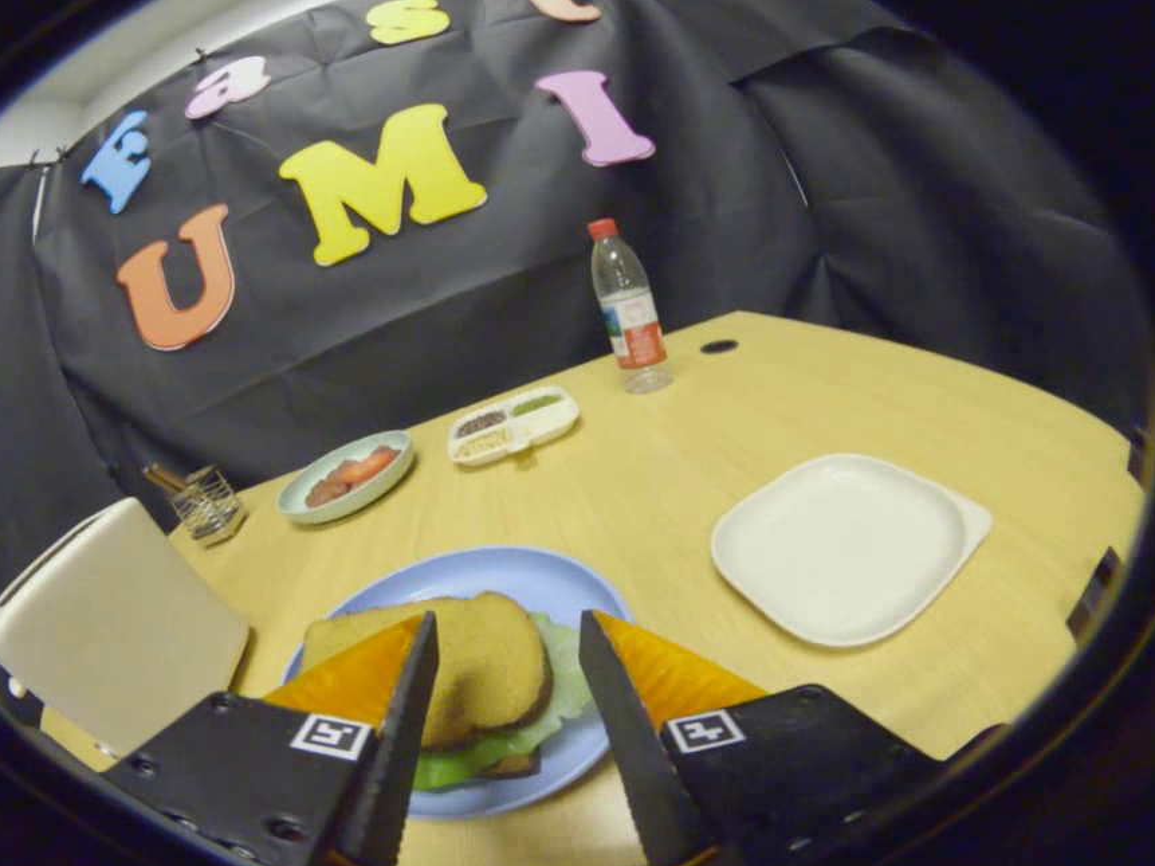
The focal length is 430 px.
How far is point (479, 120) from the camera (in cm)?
66.2
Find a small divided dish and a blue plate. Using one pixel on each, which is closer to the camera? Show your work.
Small divided dish: at (491, 433), depth ≈ 52.1 cm
Blue plate: at (534, 576), depth ≈ 24.0 cm
Compare the depths: 24.0 < 52.1
Closer to the camera: blue plate
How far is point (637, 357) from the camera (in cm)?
48.8
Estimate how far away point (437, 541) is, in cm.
34.6
